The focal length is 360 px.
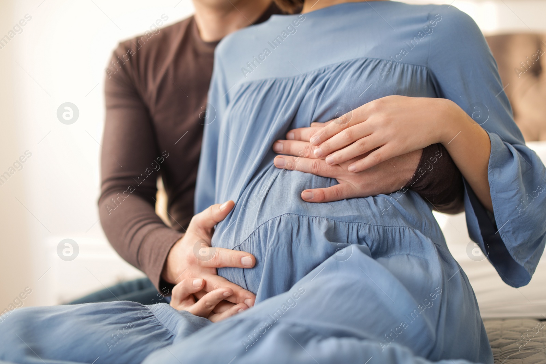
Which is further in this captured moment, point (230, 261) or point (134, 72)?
point (134, 72)

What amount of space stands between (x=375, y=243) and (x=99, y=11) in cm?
210

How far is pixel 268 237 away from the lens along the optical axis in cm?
53

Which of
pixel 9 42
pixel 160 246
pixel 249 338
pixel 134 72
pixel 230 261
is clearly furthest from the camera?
pixel 9 42

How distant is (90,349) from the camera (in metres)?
0.39

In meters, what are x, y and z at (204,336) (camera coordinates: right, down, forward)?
(-0.06, 0.14, 0.34)

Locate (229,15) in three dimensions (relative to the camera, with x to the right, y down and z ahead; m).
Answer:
(-0.13, -0.51, 1.12)

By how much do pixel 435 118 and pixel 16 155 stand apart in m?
2.19

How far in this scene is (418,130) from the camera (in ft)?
1.86

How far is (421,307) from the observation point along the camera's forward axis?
432 millimetres

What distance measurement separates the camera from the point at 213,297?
1.83ft

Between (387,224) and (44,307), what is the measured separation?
47 cm

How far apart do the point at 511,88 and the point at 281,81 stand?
59.9 inches

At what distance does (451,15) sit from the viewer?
643 millimetres

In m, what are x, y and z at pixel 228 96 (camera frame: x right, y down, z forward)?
(-0.10, -0.19, 0.82)

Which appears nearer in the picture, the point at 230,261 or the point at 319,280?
the point at 319,280

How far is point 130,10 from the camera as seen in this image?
1967 millimetres

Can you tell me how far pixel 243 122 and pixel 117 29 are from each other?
1.70 metres

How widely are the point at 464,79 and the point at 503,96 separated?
8 centimetres

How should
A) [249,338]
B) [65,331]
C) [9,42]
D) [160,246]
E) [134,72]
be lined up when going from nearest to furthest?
1. [249,338]
2. [65,331]
3. [160,246]
4. [134,72]
5. [9,42]

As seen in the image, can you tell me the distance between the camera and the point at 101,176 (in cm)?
102

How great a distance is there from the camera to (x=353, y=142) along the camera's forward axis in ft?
1.94
